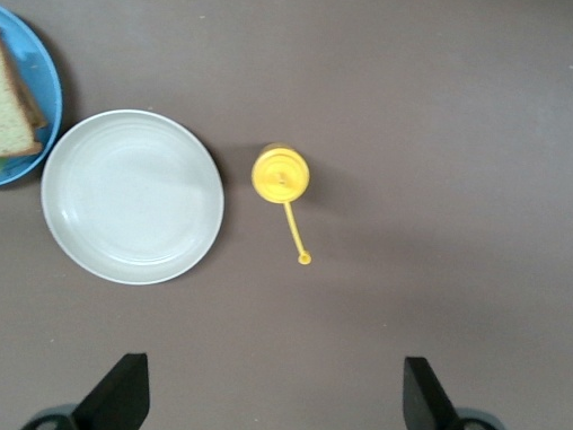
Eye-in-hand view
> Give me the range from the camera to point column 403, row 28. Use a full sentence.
In camera coordinates, point column 403, row 28 has a depth of 48.2 centimetres.
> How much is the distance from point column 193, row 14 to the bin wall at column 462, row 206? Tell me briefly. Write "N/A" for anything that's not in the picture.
N/A
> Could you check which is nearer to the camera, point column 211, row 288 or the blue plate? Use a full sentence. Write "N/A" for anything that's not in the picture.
Of point column 211, row 288 and the blue plate, the shallower in depth is the blue plate.
